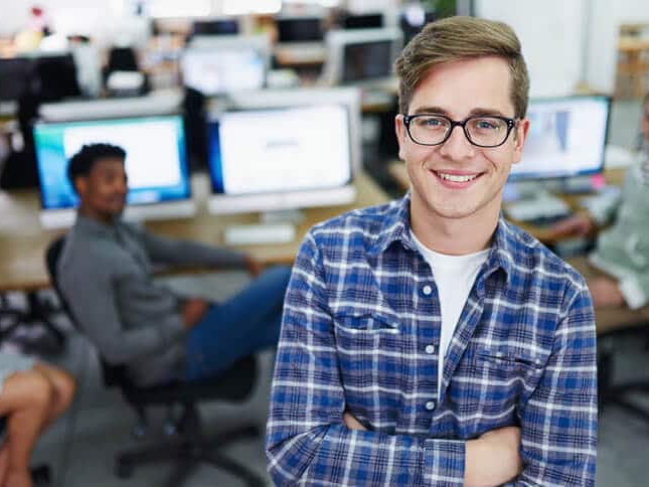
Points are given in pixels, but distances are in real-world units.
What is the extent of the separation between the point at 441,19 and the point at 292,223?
5.55 feet

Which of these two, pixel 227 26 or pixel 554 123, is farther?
pixel 227 26

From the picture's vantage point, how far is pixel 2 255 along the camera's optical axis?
2.53 metres

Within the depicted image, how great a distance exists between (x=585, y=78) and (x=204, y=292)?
116 inches

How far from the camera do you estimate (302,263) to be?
119 cm

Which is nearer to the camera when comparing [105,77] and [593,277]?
[593,277]

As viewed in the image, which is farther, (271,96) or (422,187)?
(271,96)

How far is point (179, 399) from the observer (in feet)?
6.94

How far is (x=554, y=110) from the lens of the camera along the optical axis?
278 cm

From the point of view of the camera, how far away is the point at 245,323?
216 cm

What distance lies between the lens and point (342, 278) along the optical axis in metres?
1.18

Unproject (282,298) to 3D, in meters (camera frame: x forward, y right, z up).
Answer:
(2.24, -0.14, -0.19)

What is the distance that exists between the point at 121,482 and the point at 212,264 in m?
0.87

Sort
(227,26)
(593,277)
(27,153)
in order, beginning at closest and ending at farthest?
(593,277) < (27,153) < (227,26)

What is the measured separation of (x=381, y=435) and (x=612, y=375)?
84.1 inches

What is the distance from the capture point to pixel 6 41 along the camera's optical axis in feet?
27.9

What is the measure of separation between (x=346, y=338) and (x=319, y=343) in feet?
0.16

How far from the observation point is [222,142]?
2.62 meters

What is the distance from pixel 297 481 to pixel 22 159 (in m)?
2.67

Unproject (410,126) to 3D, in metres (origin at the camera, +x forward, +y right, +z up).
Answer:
(1.06, 0.14, 0.19)

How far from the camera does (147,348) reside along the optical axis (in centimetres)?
201

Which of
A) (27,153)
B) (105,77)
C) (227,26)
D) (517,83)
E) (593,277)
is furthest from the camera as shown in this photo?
(227,26)

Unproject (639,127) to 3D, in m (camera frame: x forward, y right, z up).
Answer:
(3.81, 1.87, 0.69)
